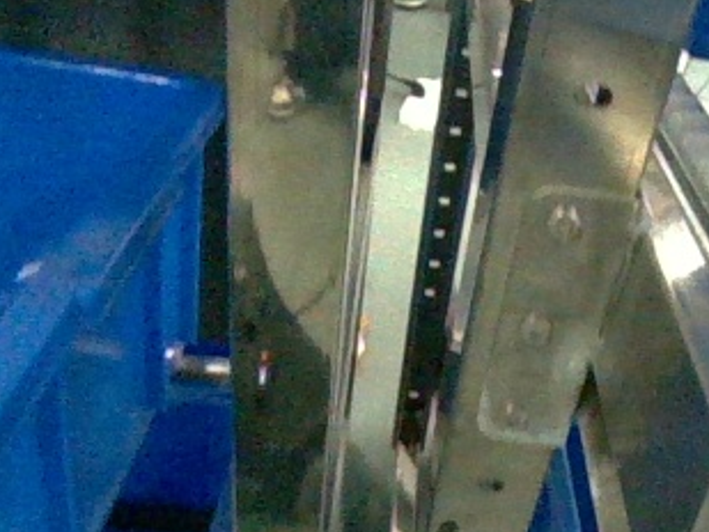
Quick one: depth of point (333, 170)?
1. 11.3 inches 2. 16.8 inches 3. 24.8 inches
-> 1
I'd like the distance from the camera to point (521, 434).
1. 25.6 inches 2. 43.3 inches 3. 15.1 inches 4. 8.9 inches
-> 3
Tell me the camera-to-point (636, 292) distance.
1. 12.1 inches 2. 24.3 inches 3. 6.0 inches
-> 1
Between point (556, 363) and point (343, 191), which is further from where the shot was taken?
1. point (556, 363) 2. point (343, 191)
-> 1
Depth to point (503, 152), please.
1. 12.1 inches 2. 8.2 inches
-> 1
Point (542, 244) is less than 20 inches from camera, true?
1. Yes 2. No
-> 1
